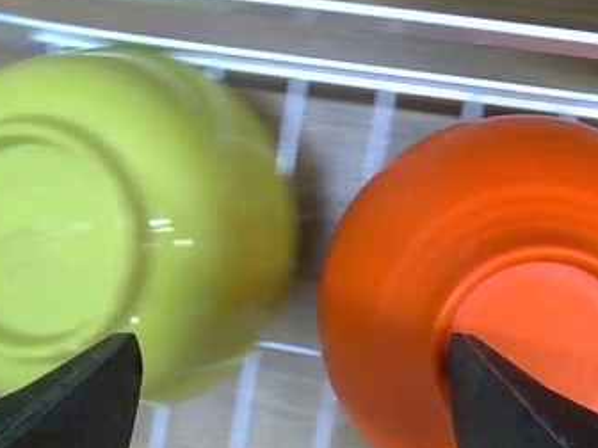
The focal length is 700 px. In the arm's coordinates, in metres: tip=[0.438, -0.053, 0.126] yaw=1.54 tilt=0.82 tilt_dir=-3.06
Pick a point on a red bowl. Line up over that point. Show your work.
Red bowl: at (531, 285)
Where the gripper would land: (308, 334)
Error right in the picture ≈ 0.050 m
Error up in the picture ≈ 0.016 m
Picture right, in the arm's axes = (cos(yaw), sin(yaw)) = (cos(1.54), sin(1.54)) = (0.031, 1.000)
Picture up, in the arm's axes = (-sin(yaw), cos(yaw)) = (-1.000, 0.031)
Move = error right × picture right + error up × picture up = 0.050 × (0.031, 1.000) + 0.016 × (-1.000, 0.031) = (-0.014, 0.050) m
Target = tip + move = (0.438, -0.053) + (-0.014, 0.050) = (0.424, -0.003) m
Distance to move = √((-0.014)² + 0.050²) = 0.052 m
Lined up already (within 0.02 m)? 0.052 ≥ 0.02, so no
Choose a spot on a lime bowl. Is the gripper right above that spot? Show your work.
Lime bowl: at (86, 214)
Where the gripper would land: (308, 334)
Error right in the picture ≈ -0.052 m
Error up in the picture ≈ 0.030 m
Picture right, in the arm's axes = (cos(yaw), sin(yaw)) = (cos(1.54), sin(1.54)) = (0.031, 1.000)
Picture up, in the arm's axes = (-sin(yaw), cos(yaw)) = (-1.000, 0.031)
Move = error right × picture right + error up × picture up = -0.052 × (0.031, 1.000) + 0.030 × (-1.000, 0.031) = (-0.032, -0.051) m
Target = tip + move = (0.438, -0.053) + (-0.032, -0.051) = (0.406, -0.104) m
Distance to move = √((-0.032)² + (-0.051)²) = 0.060 m
Lined up (within 0.02 m)? 0.060 ≥ 0.02, so no
